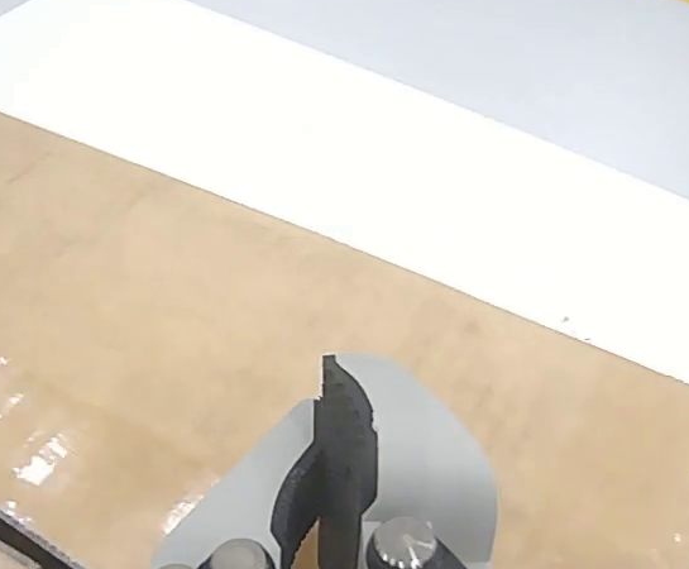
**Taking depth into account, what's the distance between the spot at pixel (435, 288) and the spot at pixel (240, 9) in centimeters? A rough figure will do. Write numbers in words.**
one hundred ninety-one centimetres

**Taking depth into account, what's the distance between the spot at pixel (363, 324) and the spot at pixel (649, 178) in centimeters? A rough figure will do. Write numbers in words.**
one hundred forty-five centimetres

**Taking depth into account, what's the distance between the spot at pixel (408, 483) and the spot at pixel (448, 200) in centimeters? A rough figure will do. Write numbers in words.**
thirty-seven centimetres

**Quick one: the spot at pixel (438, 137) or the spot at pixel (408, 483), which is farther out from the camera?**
the spot at pixel (438, 137)

